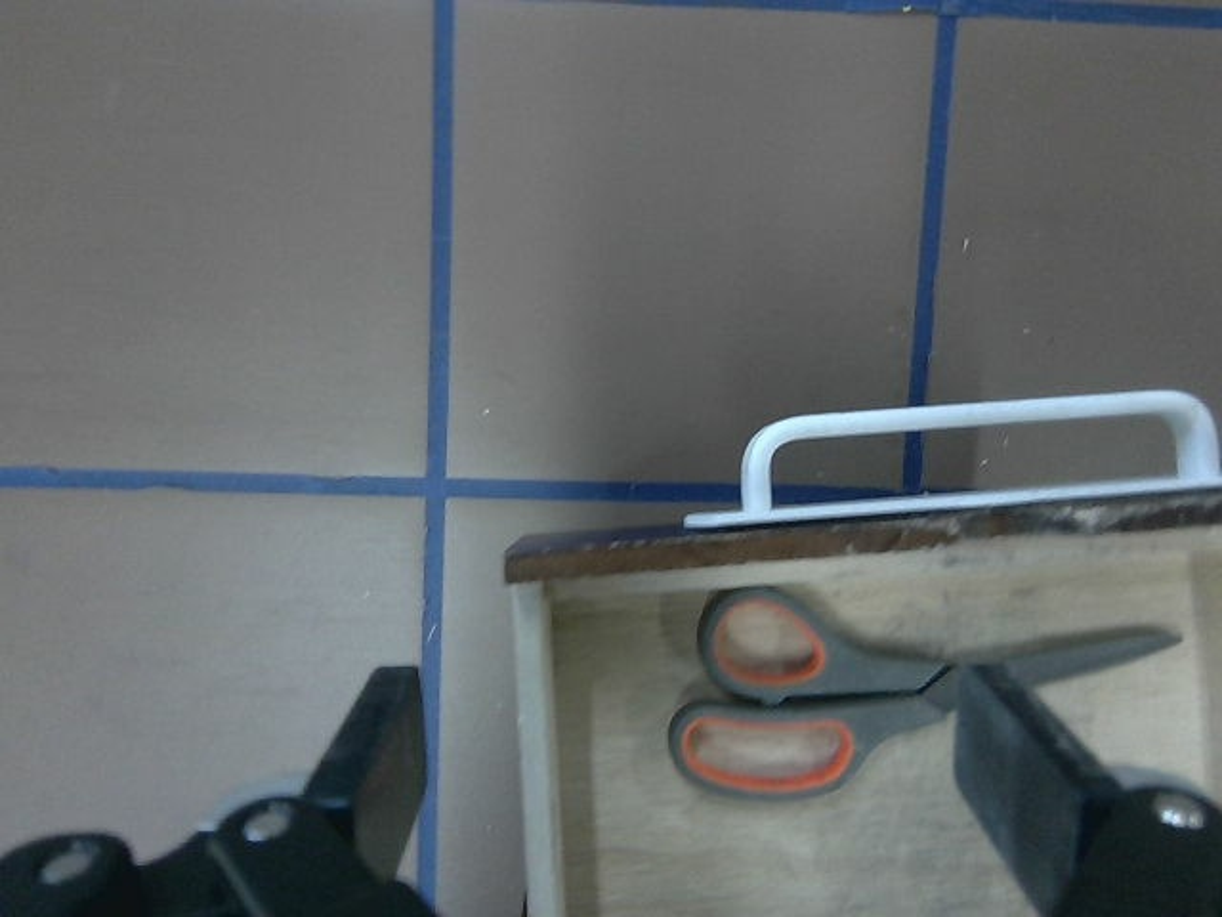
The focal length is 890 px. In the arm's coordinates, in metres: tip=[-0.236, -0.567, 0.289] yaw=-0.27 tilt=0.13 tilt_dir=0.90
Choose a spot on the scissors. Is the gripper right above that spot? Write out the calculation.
Scissors: pixel (829, 696)
Going straight down, the gripper lands at: (655, 550)
Error right in the picture ≈ 0.068 m
Error up in the picture ≈ -0.068 m
Picture right, in the arm's axes = (cos(yaw), sin(yaw)) = (cos(-0.27), sin(-0.27)) = (0.964, -0.267)
Picture up, in the arm's axes = (-sin(yaw), cos(yaw)) = (0.267, 0.964)
Move = error right · picture right + error up · picture up = 0.068 · (0.964, -0.267) + (-0.068) · (0.267, 0.964) = (0.047, -0.084) m
New position = tip + move = (-0.236, -0.567) + (0.047, -0.084) = (-0.189, -0.651) m
Length of the move = √(0.047² + (-0.084)²) = 0.096 m
Lined up (within 0.02 m)? 0.096 ≥ 0.02, so no
